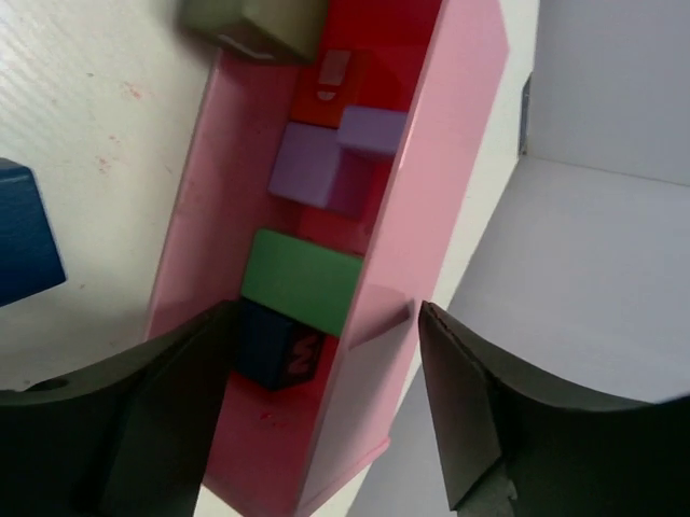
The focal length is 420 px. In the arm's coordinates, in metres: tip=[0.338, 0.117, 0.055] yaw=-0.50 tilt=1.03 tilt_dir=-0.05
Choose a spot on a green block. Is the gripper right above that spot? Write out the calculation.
Green block: pixel (305, 280)
Going straight down, the gripper lands at: (281, 293)
Gap right in the image ≈ 0.007 m
Gap up in the image ≈ 0.004 m
Image right, in the arm's axes = (cos(yaw), sin(yaw)) = (cos(-0.50), sin(-0.50)) = (0.878, -0.479)
Image up, in the arm's axes = (-sin(yaw), cos(yaw)) = (0.479, 0.878)
Move = gap right × image right + gap up × image up = 0.007 × (0.878, -0.479) + 0.004 × (0.479, 0.878) = (0.008, 0.000) m
Target = tip + move = (0.338, 0.117) + (0.008, 0.000) = (0.346, 0.117) m
Length of the move = √(0.008² + 0.000²) = 0.008 m
Lined up (within 0.02 m)? 0.008 < 0.02, so yes
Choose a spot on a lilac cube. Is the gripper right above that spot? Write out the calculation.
Lilac cube: pixel (317, 175)
Going straight down, the gripper lands at: (281, 293)
Gap right in the image ≈ 0.023 m
Gap up in the image ≈ 0.039 m
Image right, in the arm's axes = (cos(yaw), sin(yaw)) = (cos(-0.50), sin(-0.50)) = (0.878, -0.479)
Image up, in the arm's axes = (-sin(yaw), cos(yaw)) = (0.479, 0.878)
Move = gap right × image right + gap up × image up = 0.023 × (0.878, -0.479) + 0.039 × (0.479, 0.878) = (0.039, 0.023) m
Target = tip + move = (0.338, 0.117) + (0.039, 0.023) = (0.377, 0.140) m
Length of the move = √(0.039² + 0.023²) = 0.045 m
Lined up (within 0.02 m)? 0.045 ≥ 0.02, so no
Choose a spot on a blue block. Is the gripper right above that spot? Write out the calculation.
Blue block: pixel (32, 269)
Going straight down, the gripper lands at: (281, 293)
Gap right in the image ≈ -0.070 m
Gap up in the image ≈ 0.039 m
Image right, in the arm's axes = (cos(yaw), sin(yaw)) = (cos(-0.50), sin(-0.50)) = (0.878, -0.479)
Image up, in the arm's axes = (-sin(yaw), cos(yaw)) = (0.479, 0.878)
Move = gap right × image right + gap up × image up = -0.070 × (0.878, -0.479) + 0.039 × (0.479, 0.878) = (-0.043, 0.068) m
Target = tip + move = (0.338, 0.117) + (-0.043, 0.068) = (0.295, 0.185) m
Length of the move = √((-0.043)² + 0.068²) = 0.080 m
Lined up (within 0.02 m)? 0.080 ≥ 0.02, so no
